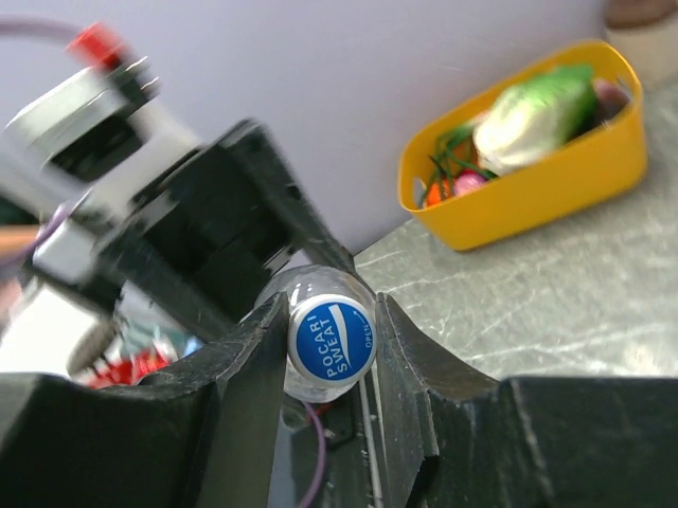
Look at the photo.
Q1. Is the surface at 563,54 more than 30 centimetres from where the picture was taken? Write 1 for yes and 0 for no.
A1. 1

Q2. Who's closer to the camera, the surface at 159,359 or the surface at 510,246?
A2. The surface at 510,246

Q3. Please estimate how far the surface at 563,54 lies from the surface at 653,131. Roughly is fine. Write numbers in words.
A3. Sixteen centimetres

Q4. Of the surface at 201,416 and the surface at 477,215, which lies nearer to the camera?
A4. The surface at 201,416

Q5. What's the z-distance of the surface at 653,131 from the camera? Roughly is fine. Write numbers in words.
A5. Fifty-four centimetres

